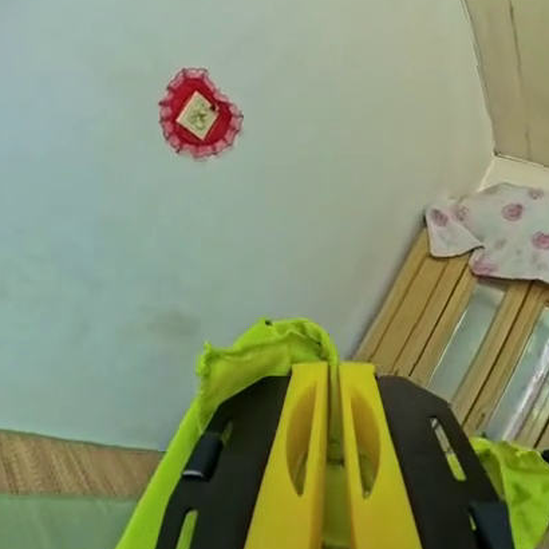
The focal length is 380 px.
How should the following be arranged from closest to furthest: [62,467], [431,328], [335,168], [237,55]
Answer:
[62,467]
[237,55]
[335,168]
[431,328]

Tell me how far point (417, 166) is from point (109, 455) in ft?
6.125

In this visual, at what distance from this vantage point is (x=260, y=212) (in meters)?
1.304

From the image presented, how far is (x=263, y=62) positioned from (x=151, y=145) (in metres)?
0.439

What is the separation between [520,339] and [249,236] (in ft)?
4.618

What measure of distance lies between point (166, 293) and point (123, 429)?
1.579 ft

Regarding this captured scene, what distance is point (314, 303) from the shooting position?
167.6 centimetres

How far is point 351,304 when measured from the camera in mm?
1880

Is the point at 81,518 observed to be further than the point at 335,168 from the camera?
No

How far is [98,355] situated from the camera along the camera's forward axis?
1038 mm

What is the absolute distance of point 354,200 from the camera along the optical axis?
1.626m

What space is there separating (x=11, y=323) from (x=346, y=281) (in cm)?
138.2

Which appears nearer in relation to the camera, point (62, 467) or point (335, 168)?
point (62, 467)

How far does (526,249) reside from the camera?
5.682ft

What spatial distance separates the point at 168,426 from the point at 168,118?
3.310 ft

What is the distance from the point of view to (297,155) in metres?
1.336

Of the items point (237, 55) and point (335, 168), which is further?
point (335, 168)

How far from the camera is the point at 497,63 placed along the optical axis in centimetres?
194.0

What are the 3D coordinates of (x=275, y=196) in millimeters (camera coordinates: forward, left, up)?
(1327, 1, 273)

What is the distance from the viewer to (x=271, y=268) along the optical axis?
1425 millimetres

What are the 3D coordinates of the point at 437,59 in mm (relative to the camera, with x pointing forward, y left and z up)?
(1713, -766, 1154)

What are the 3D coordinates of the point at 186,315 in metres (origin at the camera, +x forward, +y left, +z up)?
(1.225, 0.287, -0.124)

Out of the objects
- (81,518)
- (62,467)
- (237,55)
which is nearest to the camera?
(81,518)
